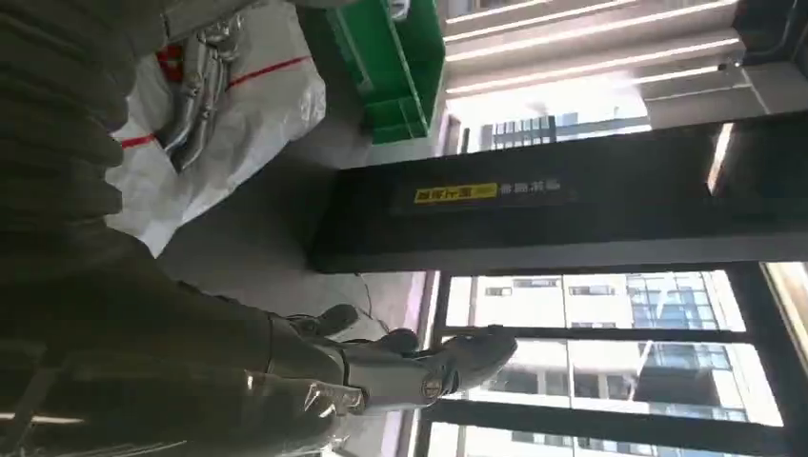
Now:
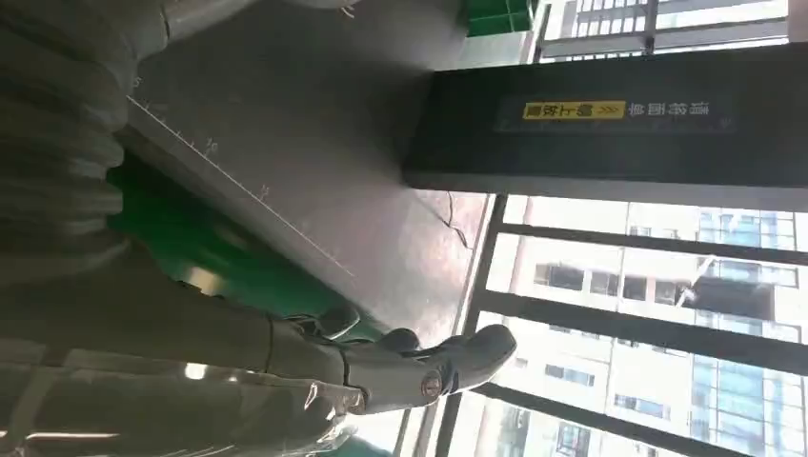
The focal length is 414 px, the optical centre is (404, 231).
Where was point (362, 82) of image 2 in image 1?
[261, 174]
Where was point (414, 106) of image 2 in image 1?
[319, 199]
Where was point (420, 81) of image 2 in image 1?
[327, 179]
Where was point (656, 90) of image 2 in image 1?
[519, 172]
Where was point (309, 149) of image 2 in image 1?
[199, 230]
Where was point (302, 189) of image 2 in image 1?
[190, 267]
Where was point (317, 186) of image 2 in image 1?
[209, 265]
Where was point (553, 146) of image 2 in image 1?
[439, 223]
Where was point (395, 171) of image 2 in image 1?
[302, 258]
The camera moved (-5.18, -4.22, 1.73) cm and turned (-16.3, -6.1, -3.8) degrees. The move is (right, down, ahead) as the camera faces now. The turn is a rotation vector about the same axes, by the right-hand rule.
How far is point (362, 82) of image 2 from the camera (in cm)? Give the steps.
In image 1: (261, 174)
Lens distortion: small
Without the rotation = (261, 174) rotated by (16.3, 6.1, 3.8) degrees = (307, 41)
Disparity in x = 307 - 362 = -55 px
Pixels from centre = 307 - 404 = -97 px
Depth = (focal length * move right - pixels from centre * move ahead) / disparity = (414 * (-5.18) - (-97) * 1.73) / (-55) = (-2144.52 - (-167.81)) / (-55) = -1976.71 / (-55) = 35.9 cm
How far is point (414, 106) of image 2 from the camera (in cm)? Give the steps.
In image 1: (319, 199)
Lens distortion: small
Without the rotation = (319, 199) rotated by (16.3, 6.1, 3.8) degrees = (367, 71)
Disparity in x = 367 - 414 = -47 px
Pixels from centre = 367 - 404 = -37 px
Depth = (focal length * move right - pixels from centre * move ahead) / disparity = (414 * (-5.18) - (-37) * 1.73) / (-47) = (-2144.52 - (-64.01)) / (-47) = -2080.51 / (-47) = 44.3 cm
